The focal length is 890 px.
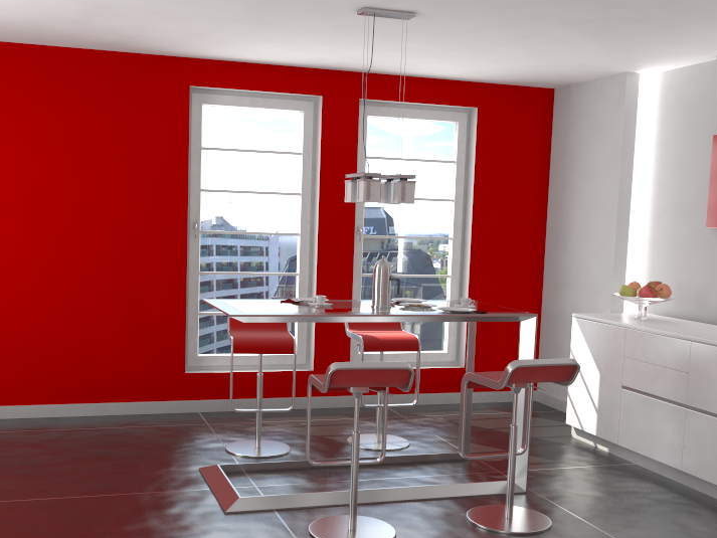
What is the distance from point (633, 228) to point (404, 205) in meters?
1.75

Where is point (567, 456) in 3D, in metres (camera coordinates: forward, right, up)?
(5.79, 1.36, -1.21)

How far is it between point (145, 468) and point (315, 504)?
1.17 meters

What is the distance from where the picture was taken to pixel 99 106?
6.26 metres

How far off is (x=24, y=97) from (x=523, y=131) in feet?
12.7

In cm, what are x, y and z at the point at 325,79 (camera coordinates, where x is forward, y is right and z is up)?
(681, -25, 142)

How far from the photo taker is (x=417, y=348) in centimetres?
577

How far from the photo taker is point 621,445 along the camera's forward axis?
225 inches

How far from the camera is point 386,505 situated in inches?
182

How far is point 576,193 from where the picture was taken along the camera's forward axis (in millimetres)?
7126

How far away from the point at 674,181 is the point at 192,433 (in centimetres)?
377

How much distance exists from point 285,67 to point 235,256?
1456mm

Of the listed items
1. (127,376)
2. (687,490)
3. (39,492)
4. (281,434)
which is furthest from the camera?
(127,376)

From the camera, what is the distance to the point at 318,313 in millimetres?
4529

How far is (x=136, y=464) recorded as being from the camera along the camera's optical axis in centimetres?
517

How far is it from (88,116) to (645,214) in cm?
407

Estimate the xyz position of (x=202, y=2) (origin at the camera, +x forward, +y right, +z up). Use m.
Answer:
(4.79, -0.83, 1.41)

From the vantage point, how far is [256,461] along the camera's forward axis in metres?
5.36

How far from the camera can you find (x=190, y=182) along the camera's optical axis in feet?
21.7

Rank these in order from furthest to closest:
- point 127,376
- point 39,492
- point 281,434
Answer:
1. point 127,376
2. point 281,434
3. point 39,492

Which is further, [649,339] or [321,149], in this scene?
[321,149]

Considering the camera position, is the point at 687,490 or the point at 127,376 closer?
the point at 687,490

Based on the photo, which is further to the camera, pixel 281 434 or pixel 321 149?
pixel 321 149
